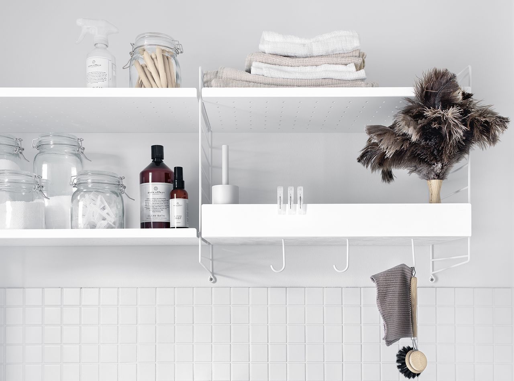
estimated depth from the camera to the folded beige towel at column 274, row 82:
139 centimeters
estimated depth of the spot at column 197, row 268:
160 centimeters
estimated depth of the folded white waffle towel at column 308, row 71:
140 centimeters
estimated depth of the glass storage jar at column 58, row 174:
148 centimeters
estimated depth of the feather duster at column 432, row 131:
132 centimeters
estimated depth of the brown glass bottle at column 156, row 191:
140 centimeters
